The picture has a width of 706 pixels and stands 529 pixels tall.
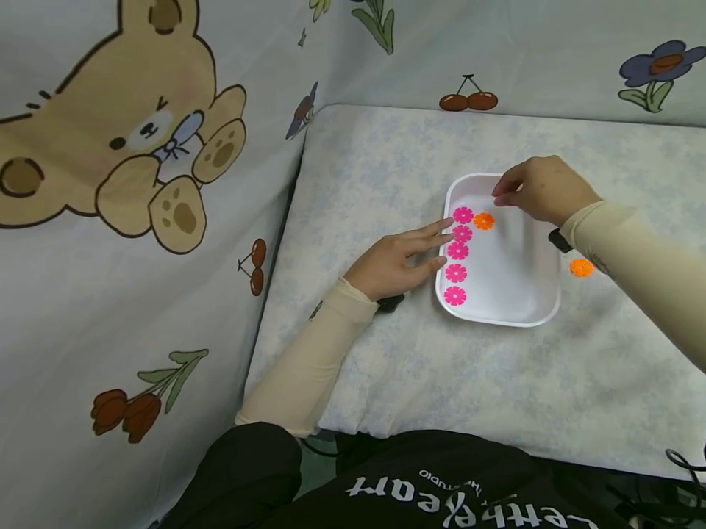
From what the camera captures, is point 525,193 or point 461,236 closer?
point 525,193

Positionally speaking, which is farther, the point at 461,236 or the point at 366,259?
the point at 461,236

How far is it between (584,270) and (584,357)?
141 mm

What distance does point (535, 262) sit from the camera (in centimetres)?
49.9

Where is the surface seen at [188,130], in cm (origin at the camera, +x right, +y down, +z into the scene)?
(-12.1, -11.1, 27.2)

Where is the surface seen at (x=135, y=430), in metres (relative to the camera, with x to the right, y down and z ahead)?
(-0.193, 0.166, 0.333)

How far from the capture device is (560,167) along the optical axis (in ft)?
1.225

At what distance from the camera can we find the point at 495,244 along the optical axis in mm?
518

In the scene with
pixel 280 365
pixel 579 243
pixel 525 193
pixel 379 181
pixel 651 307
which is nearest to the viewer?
pixel 651 307

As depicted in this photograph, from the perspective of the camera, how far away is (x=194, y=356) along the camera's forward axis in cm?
41.3

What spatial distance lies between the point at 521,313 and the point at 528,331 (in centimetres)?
3.1

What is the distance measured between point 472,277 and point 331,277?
218 mm

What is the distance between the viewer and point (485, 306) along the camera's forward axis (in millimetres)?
484

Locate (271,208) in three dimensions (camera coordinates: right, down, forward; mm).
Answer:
(-133, -104, 590)

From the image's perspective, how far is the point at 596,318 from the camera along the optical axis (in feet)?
1.499

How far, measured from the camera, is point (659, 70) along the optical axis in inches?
17.49

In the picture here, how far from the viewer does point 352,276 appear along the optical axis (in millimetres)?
451

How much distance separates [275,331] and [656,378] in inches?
21.27

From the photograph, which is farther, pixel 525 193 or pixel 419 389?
pixel 419 389

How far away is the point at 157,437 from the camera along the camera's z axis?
36.4 cm

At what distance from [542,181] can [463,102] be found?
0.310 metres

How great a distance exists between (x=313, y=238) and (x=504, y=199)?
30.3 centimetres

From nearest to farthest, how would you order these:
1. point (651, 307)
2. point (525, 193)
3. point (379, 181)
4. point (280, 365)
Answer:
point (651, 307) → point (525, 193) → point (280, 365) → point (379, 181)
